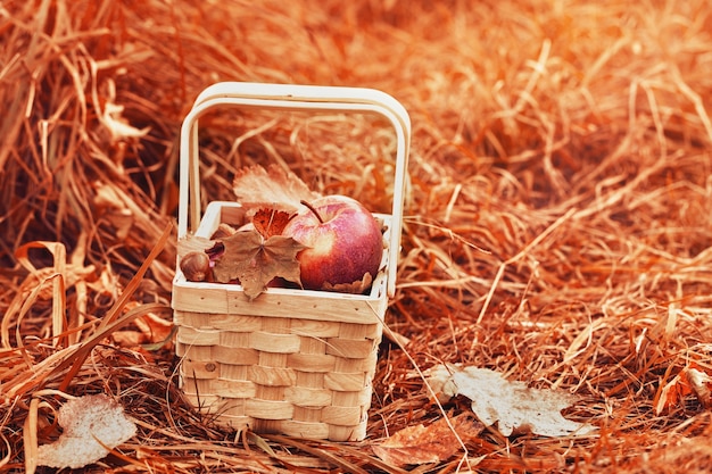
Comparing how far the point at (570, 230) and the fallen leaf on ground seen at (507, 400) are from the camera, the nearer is the fallen leaf on ground seen at (507, 400).
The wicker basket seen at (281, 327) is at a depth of 975 millimeters.
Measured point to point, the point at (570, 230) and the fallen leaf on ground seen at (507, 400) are 387 millimeters apart.
